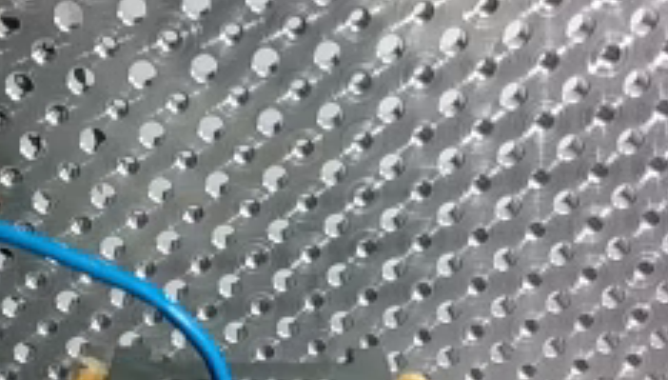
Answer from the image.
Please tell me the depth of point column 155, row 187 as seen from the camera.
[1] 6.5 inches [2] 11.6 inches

[2] 11.6 inches

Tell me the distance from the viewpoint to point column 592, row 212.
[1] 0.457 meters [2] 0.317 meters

[2] 0.317 meters

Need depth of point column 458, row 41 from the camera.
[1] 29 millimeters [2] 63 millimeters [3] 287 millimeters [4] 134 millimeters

[3] 287 millimeters

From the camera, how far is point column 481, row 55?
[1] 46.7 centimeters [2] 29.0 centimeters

[2] 29.0 centimeters

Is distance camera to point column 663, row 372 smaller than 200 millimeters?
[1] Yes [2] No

[2] No

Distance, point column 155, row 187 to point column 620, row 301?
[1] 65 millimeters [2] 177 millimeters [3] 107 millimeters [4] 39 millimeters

[2] 177 millimeters

